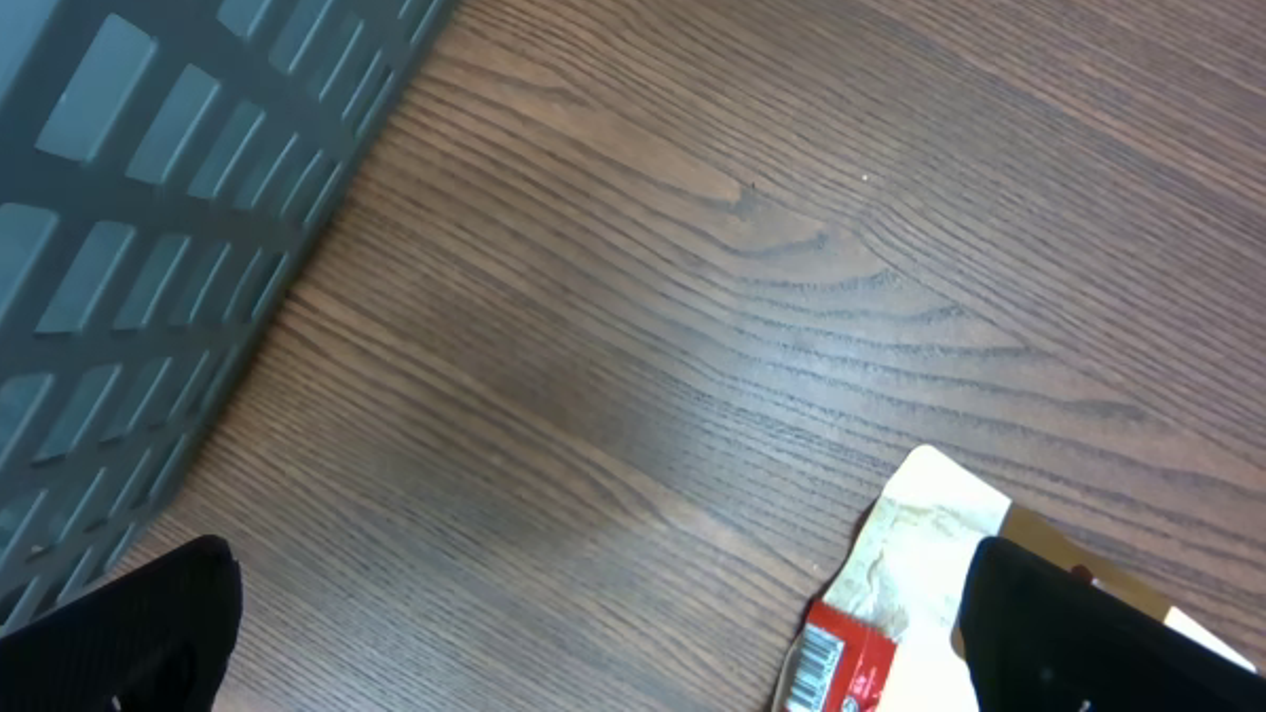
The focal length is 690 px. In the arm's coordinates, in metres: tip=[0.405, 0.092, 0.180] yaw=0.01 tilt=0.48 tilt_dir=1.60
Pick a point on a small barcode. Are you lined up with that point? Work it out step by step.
Small barcode: pixel (823, 647)
Where the gripper would land: (592, 428)
Error right in the picture ~ 0.090 m
Error up in the picture ~ -0.082 m
Picture right, in the arm's axes = (cos(yaw), sin(yaw)) = (cos(0.01), sin(0.01)) = (1.000, 0.010)
Picture up, in the arm's axes = (-sin(yaw), cos(yaw)) = (-0.010, 1.000)
Move = error right * picture right + error up * picture up = 0.090 * (1.000, 0.010) + (-0.082) * (-0.010, 1.000) = (0.091, -0.081) m
New position = tip + move = (0.405, 0.092) + (0.091, -0.081) = (0.496, 0.011) m
Distance to move = sqrt(0.091**2 + (-0.081)**2) = 0.122 m
Lined up (within 0.02 m)? 0.122 >= 0.02, so no
